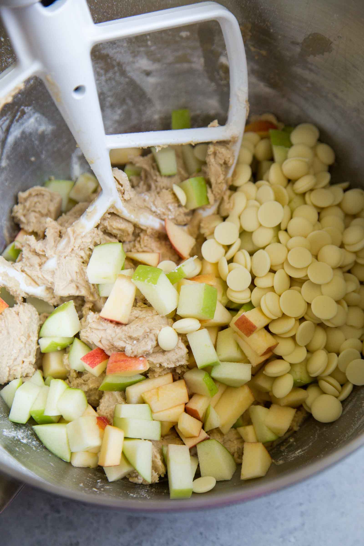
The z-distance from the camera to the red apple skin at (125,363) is 0.274 metres.
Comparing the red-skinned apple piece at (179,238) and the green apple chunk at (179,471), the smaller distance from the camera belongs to the green apple chunk.
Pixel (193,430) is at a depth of 0.275 metres.
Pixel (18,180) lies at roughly 0.319 metres from the camera.
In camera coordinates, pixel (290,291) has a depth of 0.296 metres.
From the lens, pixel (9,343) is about 0.284 metres away.
